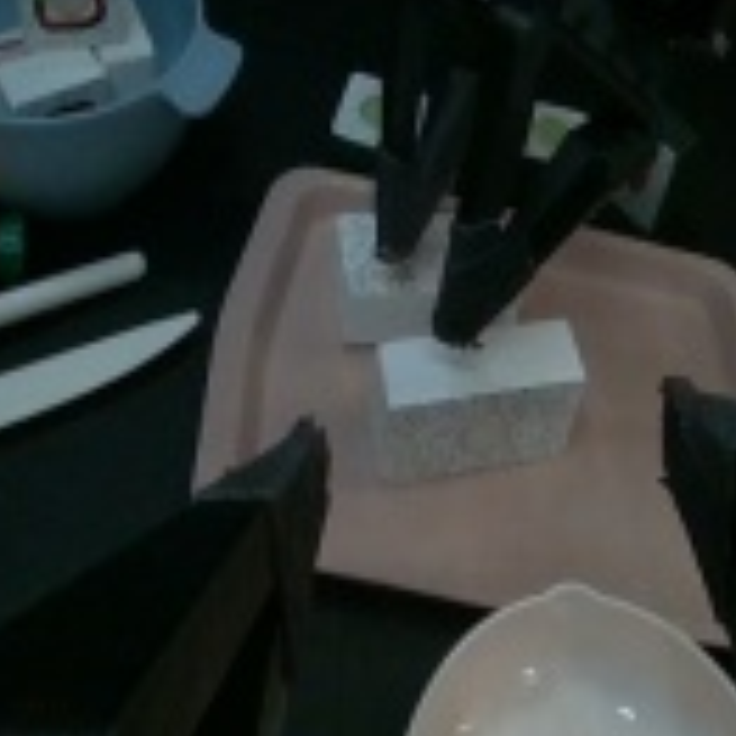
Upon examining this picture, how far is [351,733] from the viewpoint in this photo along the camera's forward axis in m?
0.30

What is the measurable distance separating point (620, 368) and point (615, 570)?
0.09 m

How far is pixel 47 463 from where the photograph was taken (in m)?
0.34

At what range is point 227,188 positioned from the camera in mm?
439

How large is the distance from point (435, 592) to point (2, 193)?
21.4cm

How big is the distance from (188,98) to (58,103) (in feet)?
0.19

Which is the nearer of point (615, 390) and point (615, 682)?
point (615, 682)

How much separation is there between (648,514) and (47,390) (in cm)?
24.1

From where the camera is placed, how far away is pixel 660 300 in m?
0.43

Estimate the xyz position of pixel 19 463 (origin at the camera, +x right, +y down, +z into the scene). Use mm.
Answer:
(-127, 26, 344)

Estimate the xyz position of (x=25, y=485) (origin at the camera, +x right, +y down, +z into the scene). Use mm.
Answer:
(-124, 32, 340)

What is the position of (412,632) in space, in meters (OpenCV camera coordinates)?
(0.017, 0.071, 0.323)

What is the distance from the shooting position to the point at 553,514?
0.35 metres

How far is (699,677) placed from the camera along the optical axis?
0.908ft

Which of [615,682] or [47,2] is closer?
[615,682]

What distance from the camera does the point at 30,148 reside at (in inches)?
14.26

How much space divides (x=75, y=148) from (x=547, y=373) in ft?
0.66

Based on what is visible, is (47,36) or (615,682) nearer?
(615,682)

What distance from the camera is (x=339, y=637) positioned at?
0.32 meters

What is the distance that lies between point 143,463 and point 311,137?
176mm

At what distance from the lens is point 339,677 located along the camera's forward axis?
0.31 m
